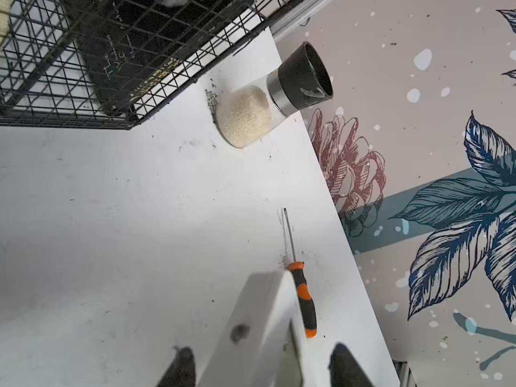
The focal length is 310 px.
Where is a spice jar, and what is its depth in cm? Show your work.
Location: (249, 112)
Edge pixels: (221, 133), (324, 66)
Apparent size = sqrt((324 - 221)^2 + (133 - 66)^2) = 123 px
True size ≈ 13.7 cm
Depth = focal length * true size / apparent size = 310 * 13.7 / 123 = 34.5 cm
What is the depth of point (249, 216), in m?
0.36
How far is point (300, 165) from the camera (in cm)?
54.0
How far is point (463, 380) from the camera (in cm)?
58.0
